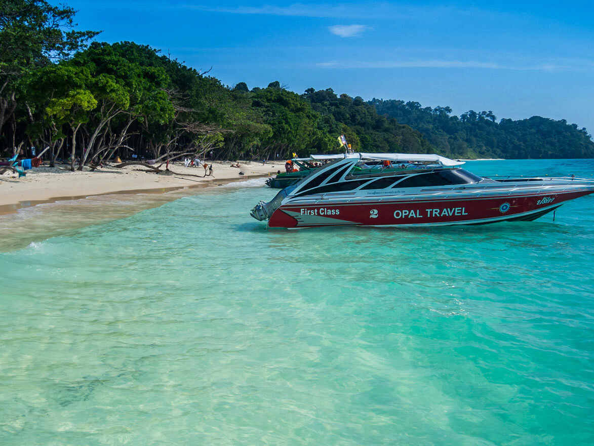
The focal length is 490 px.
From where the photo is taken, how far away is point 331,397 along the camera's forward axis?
14.7 feet

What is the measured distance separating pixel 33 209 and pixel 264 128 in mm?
41992

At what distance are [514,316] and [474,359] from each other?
1.69 m

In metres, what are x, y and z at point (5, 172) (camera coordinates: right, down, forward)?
(-14.34, -2.50, 23.83)

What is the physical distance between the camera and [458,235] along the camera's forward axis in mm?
12643

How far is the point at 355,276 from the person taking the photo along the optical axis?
8610 mm

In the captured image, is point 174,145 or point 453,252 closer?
point 453,252

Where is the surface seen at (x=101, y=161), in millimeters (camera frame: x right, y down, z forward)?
(-13955, -4394, 34698)

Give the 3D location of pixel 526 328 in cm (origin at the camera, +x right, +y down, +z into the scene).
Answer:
(291, 133, 625)

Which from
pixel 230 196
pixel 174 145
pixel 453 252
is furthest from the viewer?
pixel 174 145

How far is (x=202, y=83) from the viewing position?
151ft

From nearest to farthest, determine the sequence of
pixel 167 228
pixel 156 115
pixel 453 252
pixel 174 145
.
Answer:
pixel 453 252, pixel 167 228, pixel 156 115, pixel 174 145

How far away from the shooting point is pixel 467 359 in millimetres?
5357

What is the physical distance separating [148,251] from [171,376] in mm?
6230

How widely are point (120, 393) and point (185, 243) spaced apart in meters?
7.40

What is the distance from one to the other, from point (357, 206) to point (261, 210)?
8.25ft

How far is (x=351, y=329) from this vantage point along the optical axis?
615 centimetres

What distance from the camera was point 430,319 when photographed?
6.51 metres

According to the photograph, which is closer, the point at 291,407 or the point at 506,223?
the point at 291,407

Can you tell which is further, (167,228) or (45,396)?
(167,228)

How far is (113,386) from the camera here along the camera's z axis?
4.49 m

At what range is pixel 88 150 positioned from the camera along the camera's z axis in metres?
31.5

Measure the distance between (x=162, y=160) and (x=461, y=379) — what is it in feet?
152
